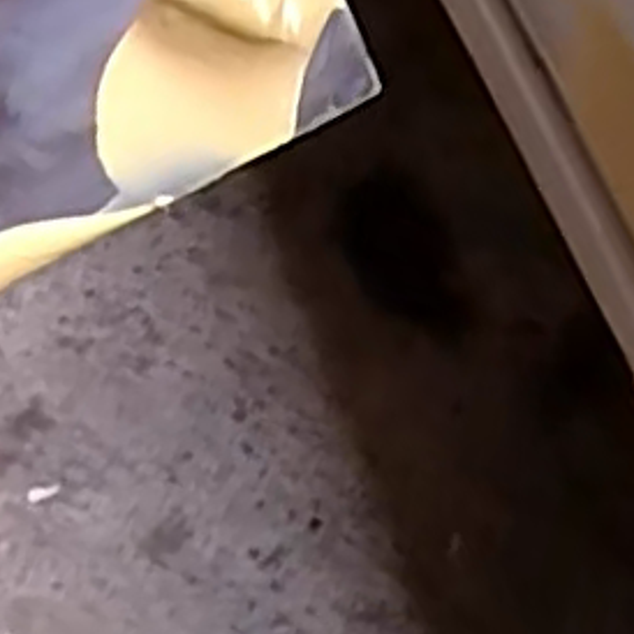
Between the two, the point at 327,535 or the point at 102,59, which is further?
the point at 327,535

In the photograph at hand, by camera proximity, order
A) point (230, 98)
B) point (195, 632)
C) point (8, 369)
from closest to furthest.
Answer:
point (230, 98), point (195, 632), point (8, 369)

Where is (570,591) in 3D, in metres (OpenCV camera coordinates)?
(0.122, 0.131, 0.677)

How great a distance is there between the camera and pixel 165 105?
272mm

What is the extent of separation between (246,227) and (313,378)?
0.369 feet

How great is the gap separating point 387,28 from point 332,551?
0.34m

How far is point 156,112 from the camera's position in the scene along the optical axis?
0.27 meters

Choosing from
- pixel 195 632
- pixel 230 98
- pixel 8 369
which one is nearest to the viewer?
pixel 230 98

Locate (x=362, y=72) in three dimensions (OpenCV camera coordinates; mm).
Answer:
(9, -49, 270)

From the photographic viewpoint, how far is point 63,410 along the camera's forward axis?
0.72 meters

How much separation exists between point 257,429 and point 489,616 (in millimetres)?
151

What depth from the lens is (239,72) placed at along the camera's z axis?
27.0 centimetres

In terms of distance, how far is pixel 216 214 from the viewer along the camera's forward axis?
0.82 m

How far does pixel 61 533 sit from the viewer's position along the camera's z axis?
0.69 m

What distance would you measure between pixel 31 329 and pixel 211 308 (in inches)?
3.95

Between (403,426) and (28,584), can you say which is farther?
(403,426)

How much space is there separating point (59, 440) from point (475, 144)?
318 millimetres

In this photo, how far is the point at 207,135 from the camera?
0.877ft

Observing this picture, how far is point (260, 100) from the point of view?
26.7 cm

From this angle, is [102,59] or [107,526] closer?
[102,59]

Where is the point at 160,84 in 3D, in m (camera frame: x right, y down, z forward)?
(-0.032, -0.047, 0.274)

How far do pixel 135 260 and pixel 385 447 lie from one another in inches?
7.12

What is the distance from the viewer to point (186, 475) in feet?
2.33
